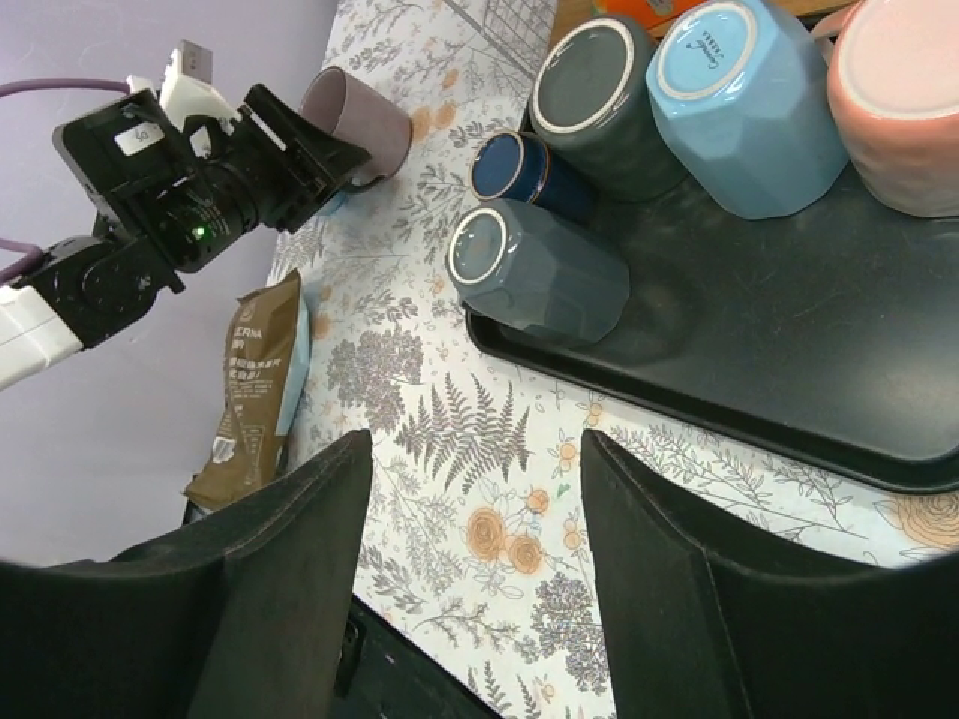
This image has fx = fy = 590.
**Suppose we store range-from-camera for the light blue mug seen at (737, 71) and the dark blue cup. Which gets the maximum of the two ranges, the light blue mug or the dark blue cup?
(A) the dark blue cup
(B) the light blue mug**
(A)

**Suppose the light blue mug leans over sideways onto the dark blue cup. Which side of the light blue mug should be propped, left or right, camera's view?
(A) right
(B) left**
(B)

**For the slowest grab of the light blue mug, should the gripper parked at the right or left edge of the picture be used?
(A) left
(B) right**
(A)

